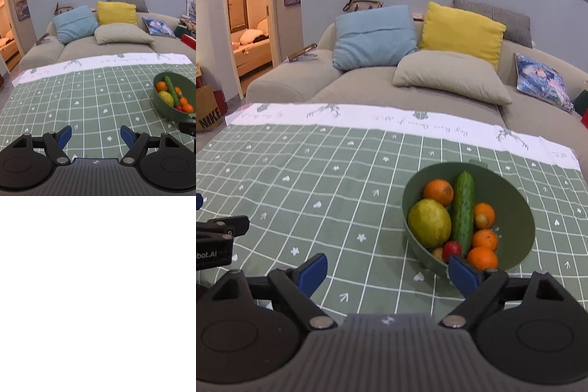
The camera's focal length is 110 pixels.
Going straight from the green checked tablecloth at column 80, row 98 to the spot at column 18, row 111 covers 28.7 cm.
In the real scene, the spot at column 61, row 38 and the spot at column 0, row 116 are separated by 87.4 cm, point to point.
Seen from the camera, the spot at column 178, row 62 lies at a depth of 56.0 cm.
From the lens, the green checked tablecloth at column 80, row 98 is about 41.4 cm away.
